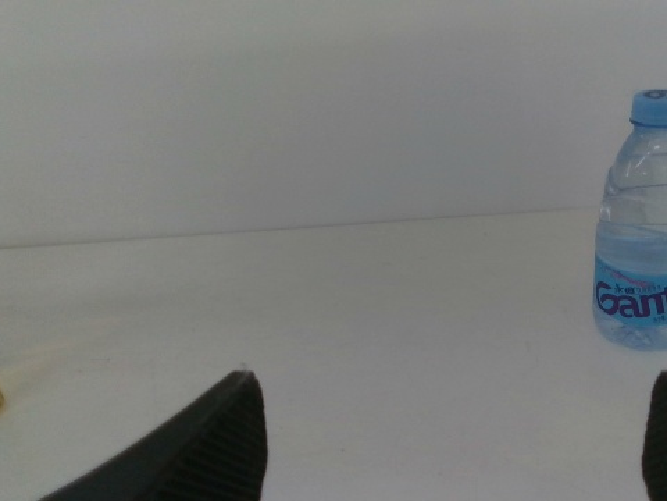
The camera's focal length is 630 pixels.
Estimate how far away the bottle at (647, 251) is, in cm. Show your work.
Physical span ≈ 15.9 cm
Edge pixels: (642, 348), (656, 91)
Span in pixels = √((656 − 642)² + (348 − 91)²) = 257 px
Depth = focal length × physical span / span in pixels = 630 × 15.9 / 257 = 39.0 cm
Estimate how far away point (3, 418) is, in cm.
40.0
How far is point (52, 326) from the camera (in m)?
0.499
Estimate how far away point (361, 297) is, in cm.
50.1
